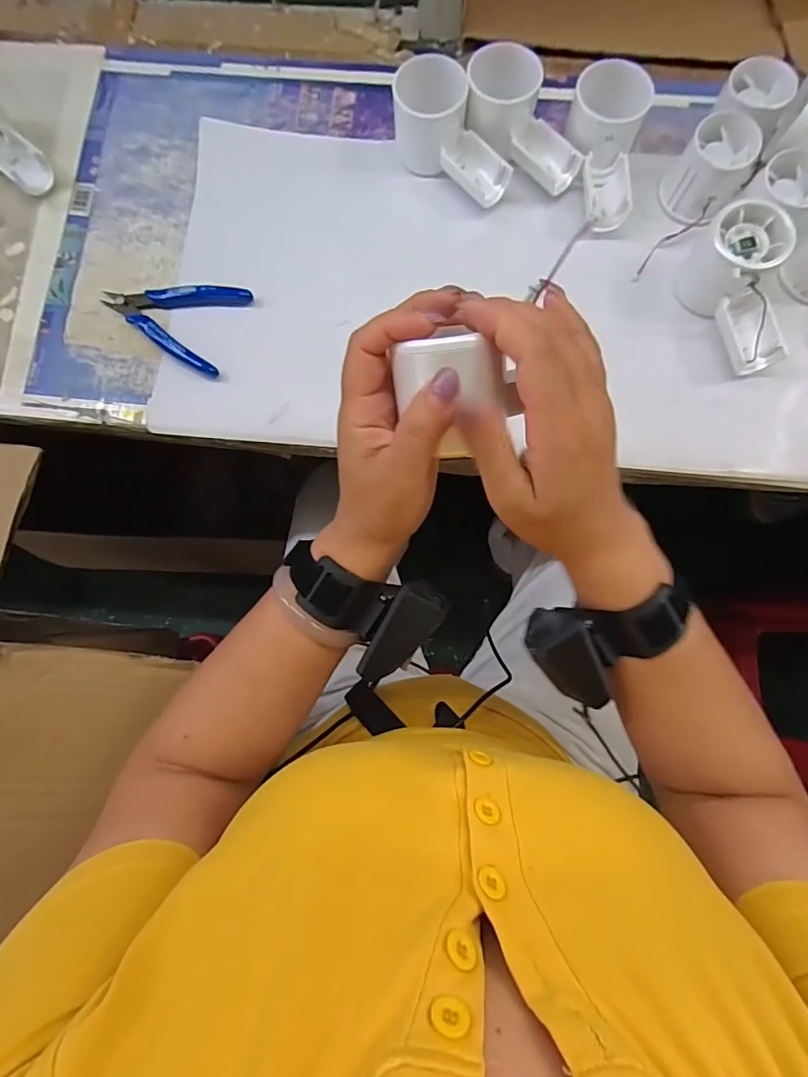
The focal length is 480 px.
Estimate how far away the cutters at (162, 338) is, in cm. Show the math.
Opposite edges: (100, 300), (254, 300)
True size ≈ 12.8 cm
Size in the image = 254 − 100 = 154 px
Distance = focal length × true size ÷ size in the image = 480 × 12.8 ÷ 154 = 39.9 cm
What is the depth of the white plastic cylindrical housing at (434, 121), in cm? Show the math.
Opposite edges: (430, 53), (430, 176)
True size ≈ 10.3 cm
Size in the image = 176 − 53 = 123 px
Distance = focal length × true size ÷ size in the image = 480 × 10.3 ÷ 123 = 40.2 cm
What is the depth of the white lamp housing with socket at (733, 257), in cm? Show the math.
Opposite edges: (677, 299), (787, 214)
True size ≈ 10.7 cm
Size in the image = √((787 − 677)² + (299 − 214)²) = 139 px
Distance = focal length × true size ÷ size in the image = 480 × 10.7 ÷ 139 = 36.9 cm
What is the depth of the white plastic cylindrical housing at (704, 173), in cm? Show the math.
Opposite edges: (748, 115), (676, 222)
True size ≈ 10.4 cm
Size in the image = √((748 − 676)² + (222 − 115)²) = 129 px
Distance = focal length × true size ÷ size in the image = 480 × 10.4 ÷ 129 = 38.7 cm
